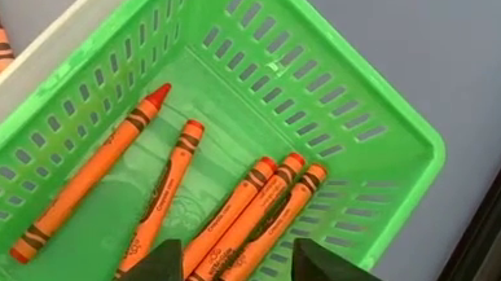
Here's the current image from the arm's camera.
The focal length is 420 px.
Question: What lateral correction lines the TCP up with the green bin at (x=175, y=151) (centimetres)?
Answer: 2.2 centimetres left

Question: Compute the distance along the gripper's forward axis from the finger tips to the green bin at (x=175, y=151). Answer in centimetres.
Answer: 7.5 centimetres

